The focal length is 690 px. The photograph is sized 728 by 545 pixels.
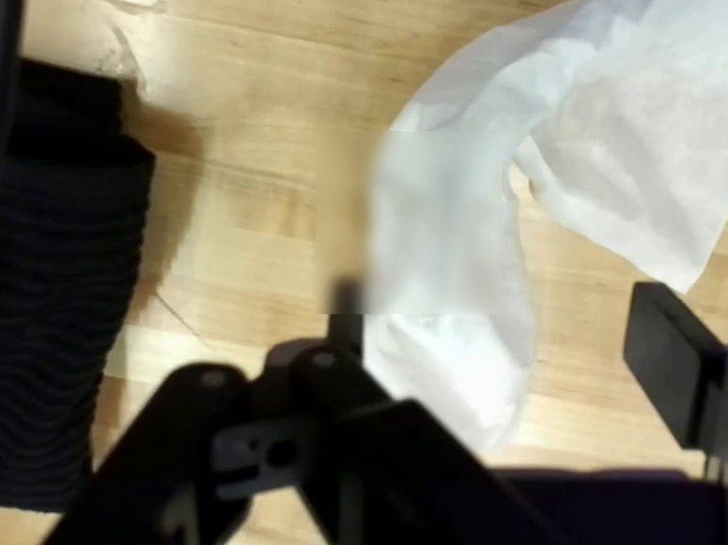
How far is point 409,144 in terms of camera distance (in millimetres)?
234

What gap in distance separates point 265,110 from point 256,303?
3.16 inches

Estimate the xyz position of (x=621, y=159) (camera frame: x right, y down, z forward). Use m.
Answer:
(0.095, -0.042, 0.252)

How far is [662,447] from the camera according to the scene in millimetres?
311

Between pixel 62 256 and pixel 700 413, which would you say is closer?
pixel 700 413

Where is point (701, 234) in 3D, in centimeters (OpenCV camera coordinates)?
(13.0, -1.5, 26.3)

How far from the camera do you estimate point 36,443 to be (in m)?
0.274

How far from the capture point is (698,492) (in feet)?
0.307

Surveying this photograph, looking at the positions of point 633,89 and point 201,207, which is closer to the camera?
point 633,89

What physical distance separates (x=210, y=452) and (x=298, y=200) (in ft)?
0.572

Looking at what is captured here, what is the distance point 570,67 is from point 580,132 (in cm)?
4.4

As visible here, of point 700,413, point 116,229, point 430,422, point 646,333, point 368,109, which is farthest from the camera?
point 368,109

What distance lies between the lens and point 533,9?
0.240 meters

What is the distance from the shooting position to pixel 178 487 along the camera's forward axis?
9.1 cm

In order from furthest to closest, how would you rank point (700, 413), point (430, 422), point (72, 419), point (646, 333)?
point (72, 419) → point (646, 333) → point (700, 413) → point (430, 422)

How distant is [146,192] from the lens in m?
0.228

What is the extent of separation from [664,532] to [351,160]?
0.196m

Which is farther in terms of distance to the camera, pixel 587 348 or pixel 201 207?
pixel 587 348

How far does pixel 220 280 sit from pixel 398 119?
10.1 centimetres

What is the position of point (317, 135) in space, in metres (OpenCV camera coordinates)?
(-0.017, -0.052, 0.259)

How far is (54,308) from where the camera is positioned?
9.66 inches

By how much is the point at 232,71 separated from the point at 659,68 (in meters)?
0.151

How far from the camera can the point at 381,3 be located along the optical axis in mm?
240
